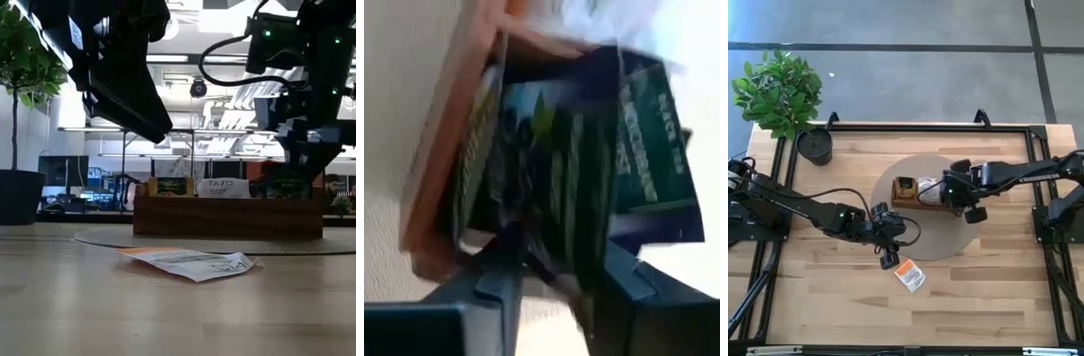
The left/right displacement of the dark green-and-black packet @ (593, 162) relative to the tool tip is 0.008 metres to the right.
